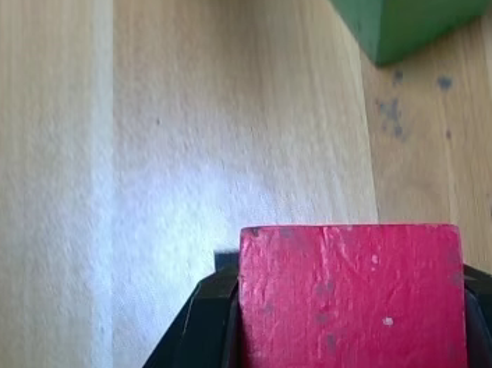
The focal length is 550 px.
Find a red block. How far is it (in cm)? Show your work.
Pixel: (354, 358)
Opposite edges: (243, 341), (465, 338)
Size in the image = sqrt((465 - 243)**2 + (341 - 338)**2) = 222 px
Real size ~ 4.2 cm
Depth = focal length * real size / size in the image = 550 * 4.2 / 222 = 10.4 cm
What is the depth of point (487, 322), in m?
0.097
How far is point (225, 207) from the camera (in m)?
0.165
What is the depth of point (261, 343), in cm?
10.4
